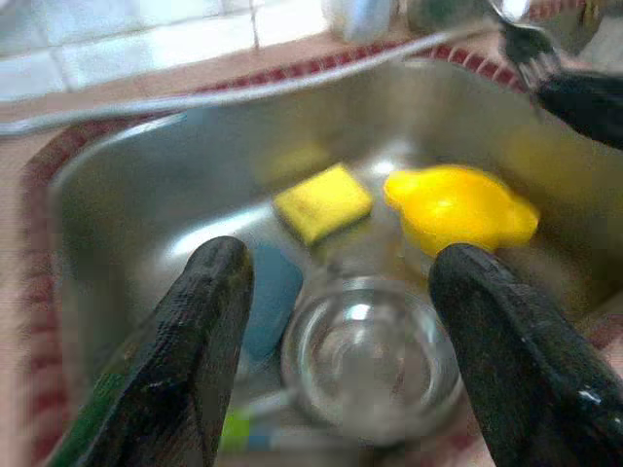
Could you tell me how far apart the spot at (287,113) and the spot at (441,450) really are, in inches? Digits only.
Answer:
12.6
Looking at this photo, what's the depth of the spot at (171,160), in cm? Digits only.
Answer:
35.1
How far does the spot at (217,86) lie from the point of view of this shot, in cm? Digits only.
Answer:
35.2
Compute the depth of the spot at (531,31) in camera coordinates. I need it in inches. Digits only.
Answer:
8.6
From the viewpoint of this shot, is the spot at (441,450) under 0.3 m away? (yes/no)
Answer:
Yes.
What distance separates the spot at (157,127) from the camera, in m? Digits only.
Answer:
0.329
